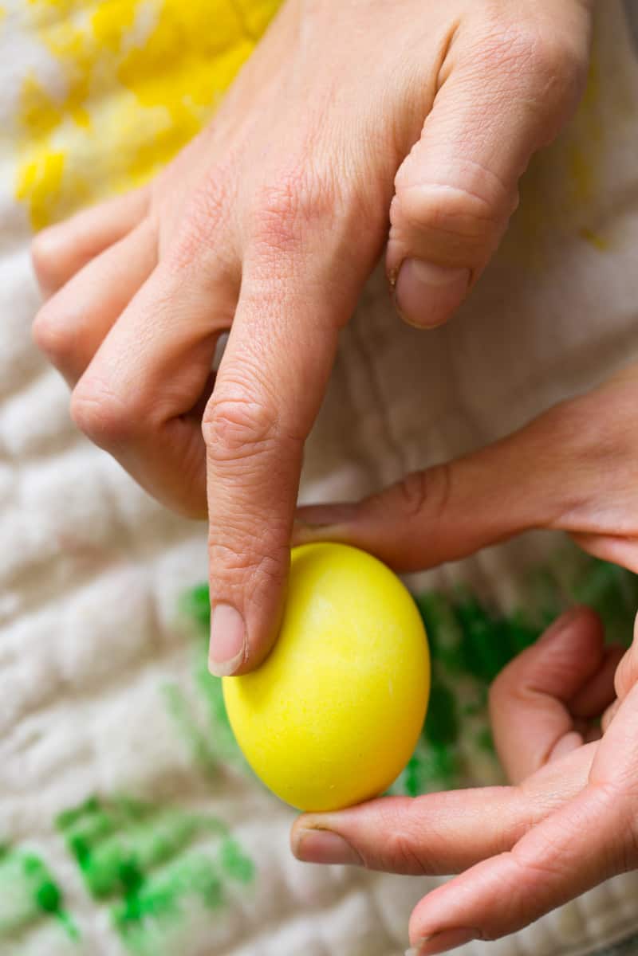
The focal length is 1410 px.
Q: I'd like to know the width of the egg @ <336, 683>. Round it.
A: 4 cm
